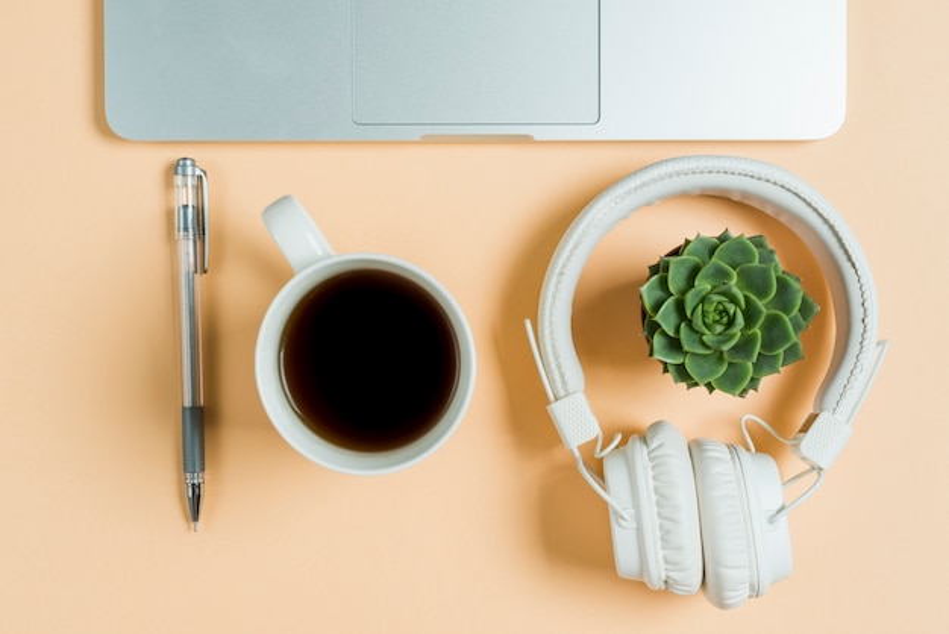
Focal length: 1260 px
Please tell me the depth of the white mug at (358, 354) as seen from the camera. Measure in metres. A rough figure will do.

0.49 m, roughly.

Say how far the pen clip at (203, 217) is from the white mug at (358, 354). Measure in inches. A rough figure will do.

approx 4 in

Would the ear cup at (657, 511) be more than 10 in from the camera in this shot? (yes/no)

yes

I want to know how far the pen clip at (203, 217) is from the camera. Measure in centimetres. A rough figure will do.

That's 52 cm.

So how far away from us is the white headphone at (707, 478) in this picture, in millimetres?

Close to 488 mm.

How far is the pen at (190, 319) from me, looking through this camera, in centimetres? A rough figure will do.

I'd say 51 cm.

